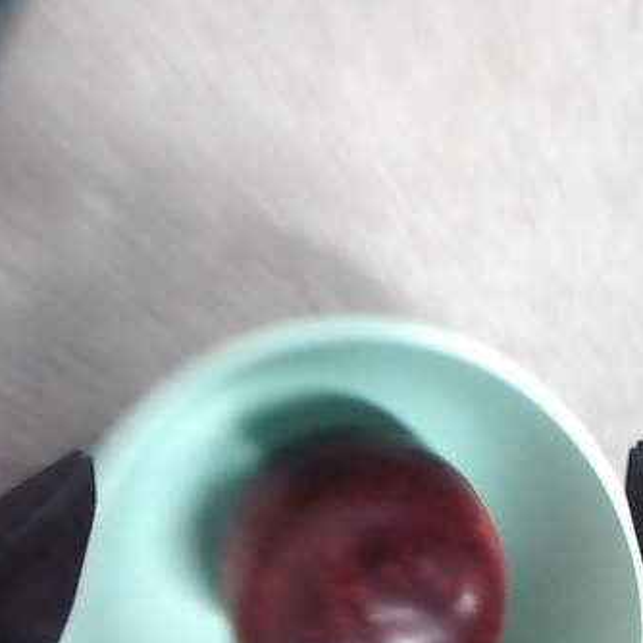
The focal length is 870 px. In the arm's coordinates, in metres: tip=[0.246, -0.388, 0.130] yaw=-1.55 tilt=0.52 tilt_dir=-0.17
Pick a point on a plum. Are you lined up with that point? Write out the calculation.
Plum: at (360, 578)
Spot straight below the gripper: (336, 445)
Offset right in the image ~ 0.004 m
Offset up in the image ~ -0.024 m
Image right, in the arm's axes = (cos(yaw), sin(yaw)) = (cos(-1.55), sin(-1.55)) = (0.021, -1.000)
Image up, in the arm's axes = (-sin(yaw), cos(yaw)) = (1.000, 0.021)
Move = offset right * image right + offset up * image up = 0.004 * (0.021, -1.000) + (-0.024) * (1.000, 0.021) = (-0.024, -0.005) m
Target = tip + move = (0.246, -0.388) + (-0.024, -0.005) = (0.222, -0.393) m
Distance to move = sqrt((-0.024)**2 + (-0.005)**2) = 0.025 m
Lined up (within 0.02 m)? 0.025 >= 0.02, so no
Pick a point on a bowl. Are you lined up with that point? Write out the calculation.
Bowl: at (563, 472)
Spot straight below the gripper: (336, 445)
Offset right in the image ~ 0.048 m
Offset up in the image ~ -0.005 m
Image right, in the arm's axes = (cos(yaw), sin(yaw)) = (cos(-1.55), sin(-1.55)) = (0.021, -1.000)
Image up, in the arm's axes = (-sin(yaw), cos(yaw)) = (1.000, 0.021)
Move = offset right * image right + offset up * image up = 0.048 * (0.021, -1.000) + (-0.005) * (1.000, 0.021) = (-0.004, -0.048) m
Target = tip + move = (0.246, -0.388) + (-0.004, -0.048) = (0.242, -0.436) m
Distance to move = sqrt((-0.004)**2 + (-0.048)**2) = 0.048 m
Lined up (within 0.02 m)? 0.048 >= 0.02, so no
